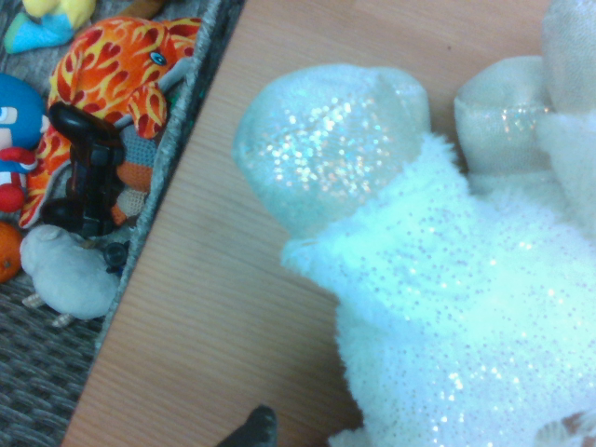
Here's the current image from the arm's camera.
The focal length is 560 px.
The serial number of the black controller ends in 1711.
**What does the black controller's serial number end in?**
1711

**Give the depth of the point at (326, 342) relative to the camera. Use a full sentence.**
Seen from the camera, the point at (326, 342) lies at a depth of 19.5 cm.

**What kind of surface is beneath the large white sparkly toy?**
A light brown wood-look surface

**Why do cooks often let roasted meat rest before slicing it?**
Resting helps the meat hold on to its juices when it is cut.

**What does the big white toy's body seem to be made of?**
Fluffy fabric with sparkles

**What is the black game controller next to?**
It is next to the plush with the flame pattern, among other toys.

